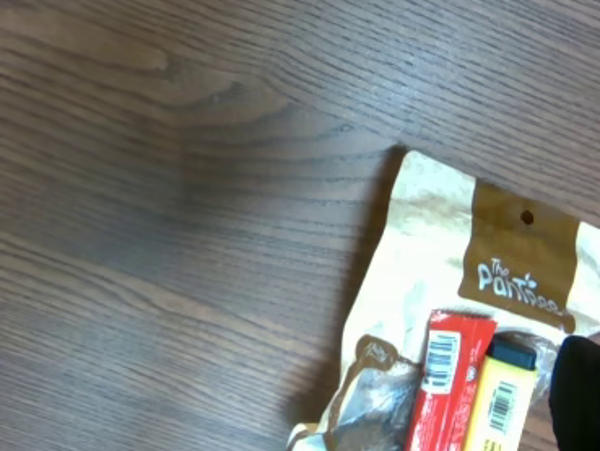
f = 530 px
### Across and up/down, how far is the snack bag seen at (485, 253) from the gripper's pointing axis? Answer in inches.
Right: 4.4 inches; down: 3.0 inches

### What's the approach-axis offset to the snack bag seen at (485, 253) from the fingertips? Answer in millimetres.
148 millimetres

